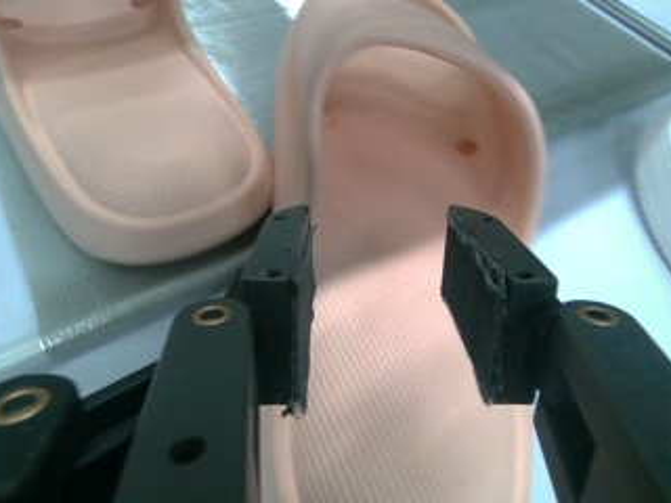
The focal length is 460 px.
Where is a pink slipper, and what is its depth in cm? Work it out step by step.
Location: (135, 141)
Edges: (19, 156), (206, 63)
Apparent size = √((206 − 19)² + (156 − 63)²) = 209 px
Actual size ≈ 8.7 cm
Distance from the camera = focal length × actual size / apparent size = 460 × 8.7 / 209 = 19.1 cm
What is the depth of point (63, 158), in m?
0.17
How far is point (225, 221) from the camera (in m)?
0.17
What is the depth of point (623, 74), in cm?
31.9
